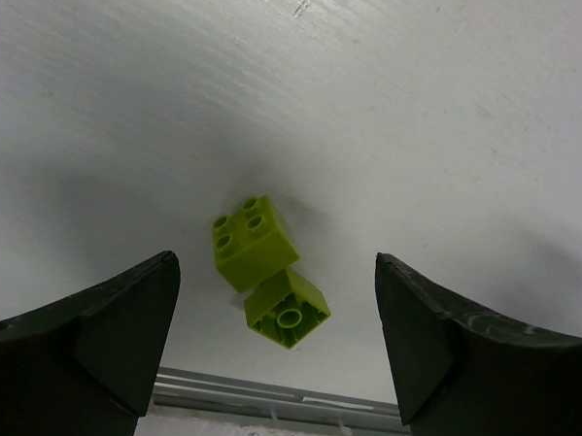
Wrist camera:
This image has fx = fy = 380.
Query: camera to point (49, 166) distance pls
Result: 15.3 cm.
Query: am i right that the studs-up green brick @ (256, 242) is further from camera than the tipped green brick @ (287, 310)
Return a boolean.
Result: False
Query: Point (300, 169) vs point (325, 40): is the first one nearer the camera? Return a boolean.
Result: False
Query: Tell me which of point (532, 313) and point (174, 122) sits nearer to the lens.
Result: Point (174, 122).
